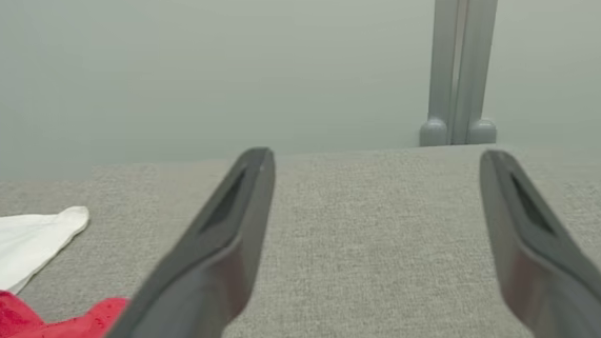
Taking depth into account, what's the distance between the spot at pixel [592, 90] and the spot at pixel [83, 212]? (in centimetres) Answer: roughly 64.1 cm
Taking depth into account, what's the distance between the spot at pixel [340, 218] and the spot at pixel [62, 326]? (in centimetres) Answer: roughly 15.8 cm
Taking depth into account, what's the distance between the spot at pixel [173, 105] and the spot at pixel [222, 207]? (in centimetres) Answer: roughly 63.5 cm
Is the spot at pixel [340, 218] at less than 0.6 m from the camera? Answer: yep
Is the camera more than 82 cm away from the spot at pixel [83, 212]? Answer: nope
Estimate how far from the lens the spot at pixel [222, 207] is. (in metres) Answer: Maybe 0.092 m.
